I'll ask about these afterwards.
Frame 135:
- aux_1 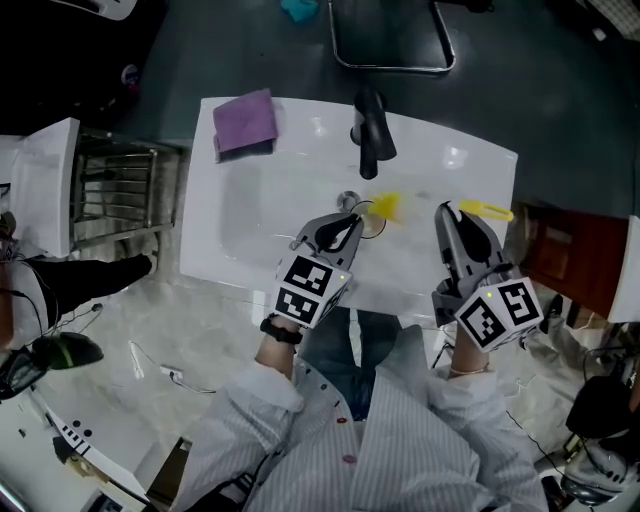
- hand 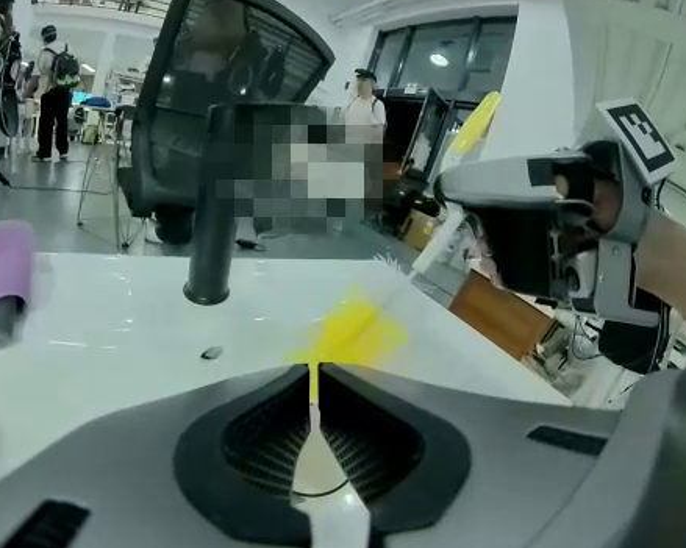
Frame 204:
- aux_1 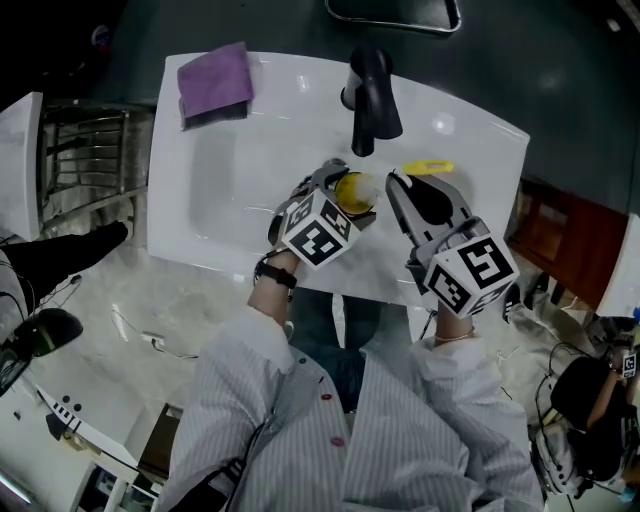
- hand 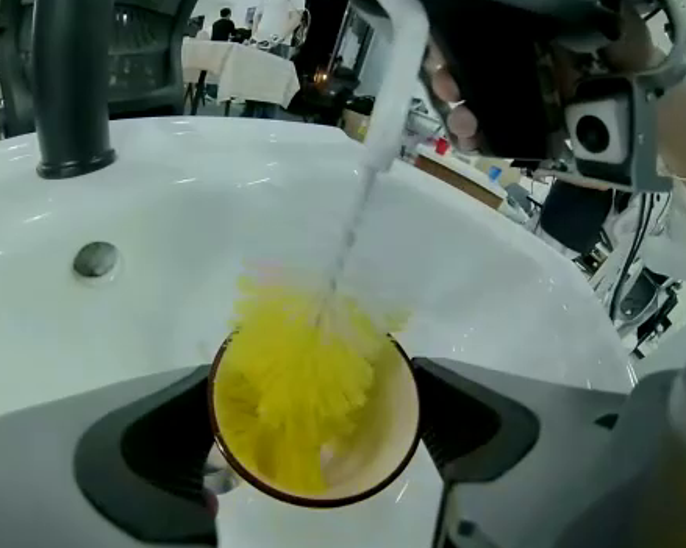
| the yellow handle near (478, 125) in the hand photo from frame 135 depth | 15.4 cm. |
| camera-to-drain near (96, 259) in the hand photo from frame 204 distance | 6.9 cm. |
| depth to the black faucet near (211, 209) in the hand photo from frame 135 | 16.8 cm. |
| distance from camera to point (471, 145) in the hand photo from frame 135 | 15.8 cm. |
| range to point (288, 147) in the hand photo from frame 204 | 19.8 cm. |
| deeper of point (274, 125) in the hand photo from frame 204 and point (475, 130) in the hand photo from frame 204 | Point (274, 125) in the hand photo from frame 204. |
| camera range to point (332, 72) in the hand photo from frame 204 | 277.7 cm. |
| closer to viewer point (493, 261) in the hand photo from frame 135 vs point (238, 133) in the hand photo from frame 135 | Point (238, 133) in the hand photo from frame 135. |
